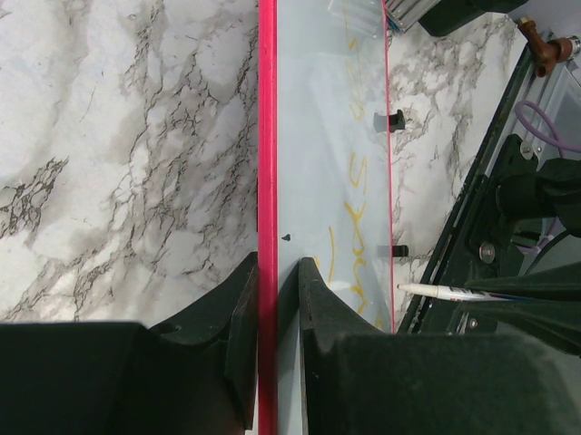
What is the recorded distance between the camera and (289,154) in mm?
147

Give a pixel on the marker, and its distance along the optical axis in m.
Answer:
(445, 292), 0.269 m

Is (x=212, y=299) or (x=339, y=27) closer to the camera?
(x=212, y=299)

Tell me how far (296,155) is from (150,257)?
8.18 inches

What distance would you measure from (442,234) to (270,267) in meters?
0.393

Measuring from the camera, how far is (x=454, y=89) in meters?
0.485

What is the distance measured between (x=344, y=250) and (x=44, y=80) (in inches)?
10.75

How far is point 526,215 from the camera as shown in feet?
1.538

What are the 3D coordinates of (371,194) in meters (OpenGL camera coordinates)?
(0.065, 0.023, -0.292)

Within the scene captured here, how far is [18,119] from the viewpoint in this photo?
273mm

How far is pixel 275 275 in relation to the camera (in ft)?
0.401

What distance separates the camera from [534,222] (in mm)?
521

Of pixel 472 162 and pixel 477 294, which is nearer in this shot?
pixel 477 294

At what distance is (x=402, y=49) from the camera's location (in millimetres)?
448

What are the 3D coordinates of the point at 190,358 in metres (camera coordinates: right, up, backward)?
(-0.013, -0.018, -0.046)

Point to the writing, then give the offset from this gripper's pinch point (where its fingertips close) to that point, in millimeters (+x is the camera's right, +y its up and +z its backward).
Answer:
[356,220], offset (49, 20, -91)

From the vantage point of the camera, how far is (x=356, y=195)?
0.242 metres

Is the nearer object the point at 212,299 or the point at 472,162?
the point at 212,299

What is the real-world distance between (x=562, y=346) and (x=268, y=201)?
9.77 inches
